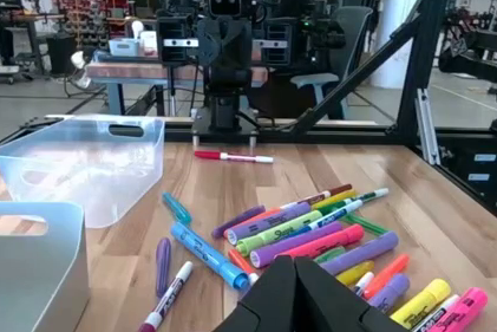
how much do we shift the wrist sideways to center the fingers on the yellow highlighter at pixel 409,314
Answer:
Right 10.8cm
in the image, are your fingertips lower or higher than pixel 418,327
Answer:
Higher
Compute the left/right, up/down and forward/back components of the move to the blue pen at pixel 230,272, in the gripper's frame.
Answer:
Left 4.1cm; down 11.8cm; forward 21.4cm
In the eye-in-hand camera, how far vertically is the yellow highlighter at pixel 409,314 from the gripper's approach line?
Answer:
Down 13.1cm
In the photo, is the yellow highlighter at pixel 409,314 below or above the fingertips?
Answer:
Below
